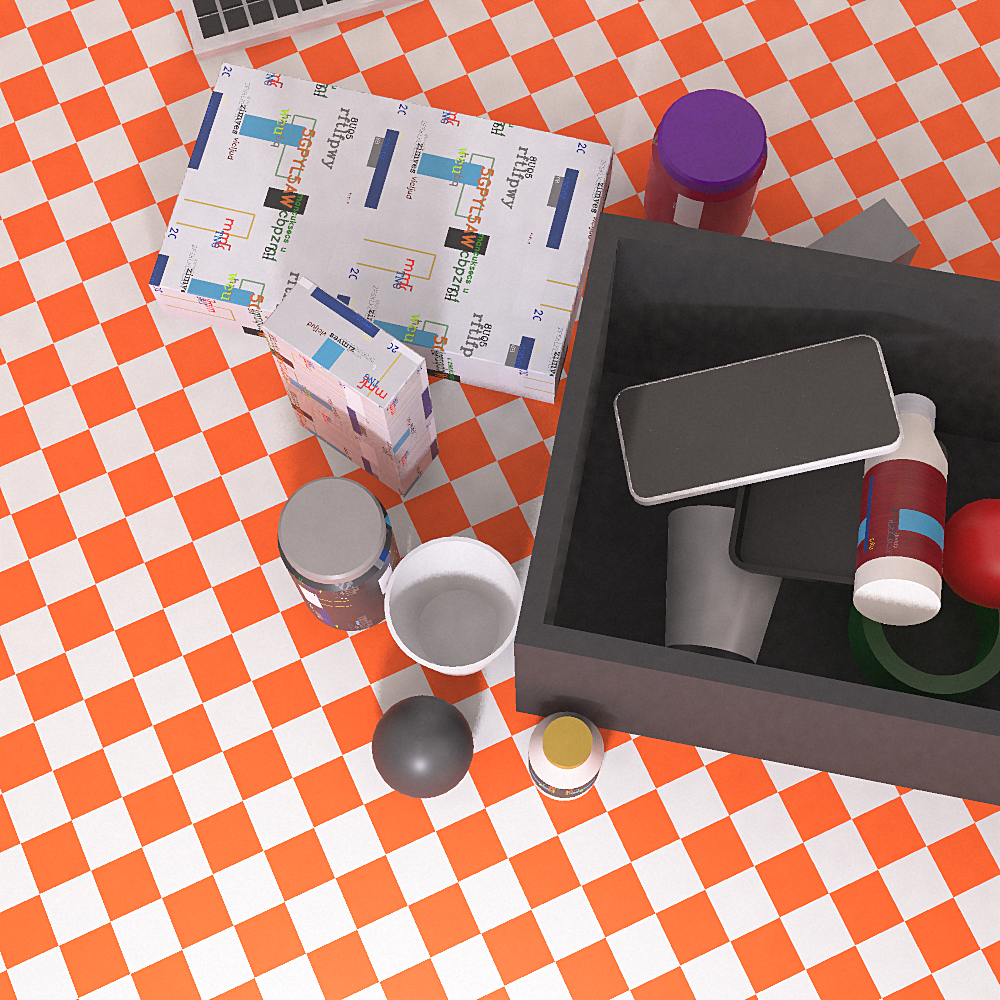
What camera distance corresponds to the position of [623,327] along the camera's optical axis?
1.111 m

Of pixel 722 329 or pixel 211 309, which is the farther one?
pixel 211 309

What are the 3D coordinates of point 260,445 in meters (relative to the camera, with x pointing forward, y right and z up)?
(1.184, -0.167, 0.038)

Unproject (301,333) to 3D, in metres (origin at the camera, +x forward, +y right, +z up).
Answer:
(1.014, -0.118, 0.099)

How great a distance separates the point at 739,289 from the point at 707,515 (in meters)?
0.149

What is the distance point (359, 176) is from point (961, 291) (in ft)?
1.413

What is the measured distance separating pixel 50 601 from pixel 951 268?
67.2cm

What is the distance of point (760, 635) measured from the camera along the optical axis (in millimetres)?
1081

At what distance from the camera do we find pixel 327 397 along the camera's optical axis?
3.488 feet

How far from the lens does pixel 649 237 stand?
38.75 inches

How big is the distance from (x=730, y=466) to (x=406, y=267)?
0.979 feet

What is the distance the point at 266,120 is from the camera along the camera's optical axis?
47.05 inches

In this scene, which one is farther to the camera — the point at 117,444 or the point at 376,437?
the point at 117,444

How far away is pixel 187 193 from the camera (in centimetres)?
118.0

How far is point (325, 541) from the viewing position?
101.9 cm

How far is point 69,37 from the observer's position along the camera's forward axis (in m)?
1.279
